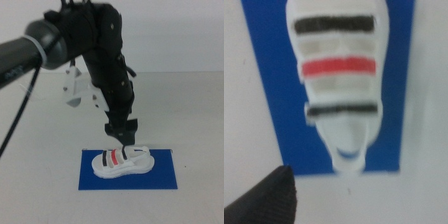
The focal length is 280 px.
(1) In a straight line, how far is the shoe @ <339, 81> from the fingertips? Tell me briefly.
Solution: Close to 2.8 inches.
